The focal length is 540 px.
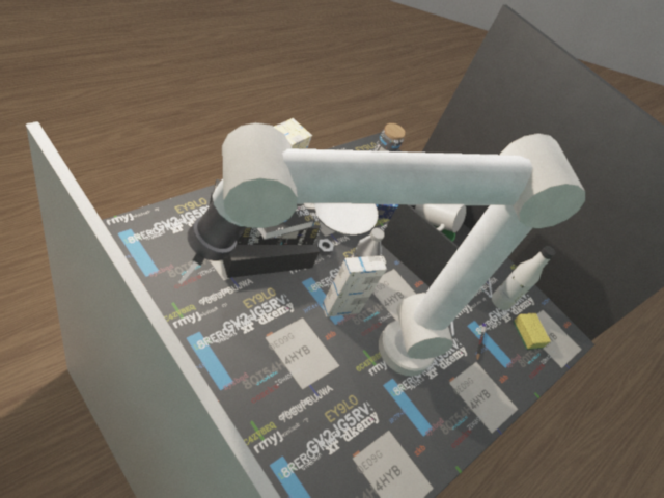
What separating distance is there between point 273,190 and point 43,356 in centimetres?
136.6

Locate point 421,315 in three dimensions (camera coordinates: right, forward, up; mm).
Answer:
(191, 1149, -143)

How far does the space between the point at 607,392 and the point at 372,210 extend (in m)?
1.515

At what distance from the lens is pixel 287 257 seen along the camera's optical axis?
1297 millimetres

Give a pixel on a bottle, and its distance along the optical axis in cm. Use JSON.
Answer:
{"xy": [521, 280], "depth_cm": 138.7}

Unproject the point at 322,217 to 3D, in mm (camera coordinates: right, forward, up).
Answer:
(-27, 1485, 87)

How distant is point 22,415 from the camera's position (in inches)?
62.87

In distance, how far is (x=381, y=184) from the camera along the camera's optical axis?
781mm

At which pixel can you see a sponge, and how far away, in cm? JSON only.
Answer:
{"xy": [531, 331], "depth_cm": 141.1}

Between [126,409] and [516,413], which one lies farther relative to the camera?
[516,413]

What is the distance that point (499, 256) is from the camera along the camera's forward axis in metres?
0.959

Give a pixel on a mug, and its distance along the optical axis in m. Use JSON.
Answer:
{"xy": [443, 216], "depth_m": 1.413}

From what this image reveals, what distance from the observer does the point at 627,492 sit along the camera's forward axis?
2037 millimetres

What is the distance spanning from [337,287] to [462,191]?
48.4 centimetres

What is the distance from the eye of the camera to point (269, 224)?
0.786 meters

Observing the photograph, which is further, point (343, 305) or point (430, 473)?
point (343, 305)

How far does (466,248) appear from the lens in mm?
991

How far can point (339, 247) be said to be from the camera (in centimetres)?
144.7

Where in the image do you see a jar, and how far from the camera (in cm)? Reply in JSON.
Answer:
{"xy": [390, 139], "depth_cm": 163.5}

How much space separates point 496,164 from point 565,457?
1669 millimetres

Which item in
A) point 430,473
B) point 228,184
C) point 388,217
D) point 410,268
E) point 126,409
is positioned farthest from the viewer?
point 388,217
